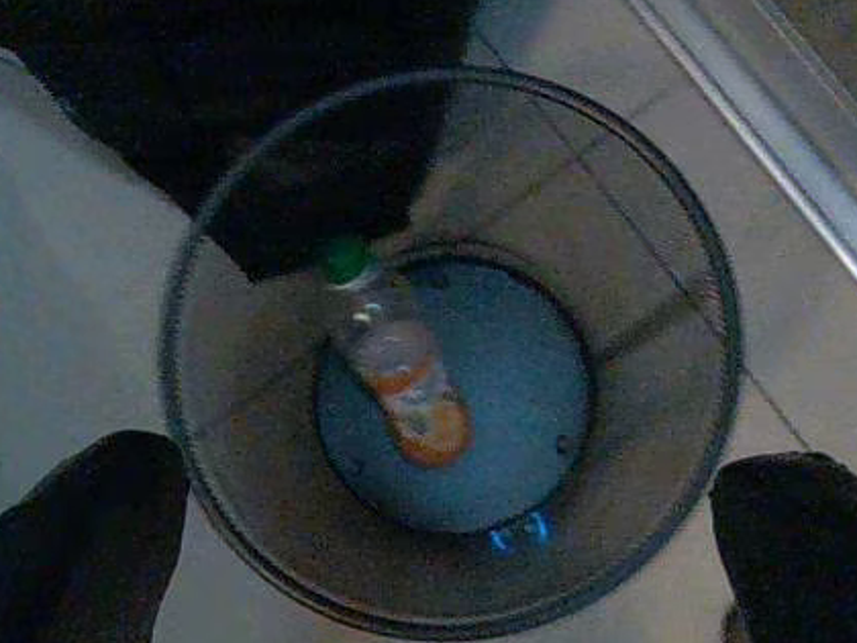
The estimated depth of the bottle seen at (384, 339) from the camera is 517 millimeters.
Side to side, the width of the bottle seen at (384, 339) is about 55 millimeters.
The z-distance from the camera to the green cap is 478 millimeters.
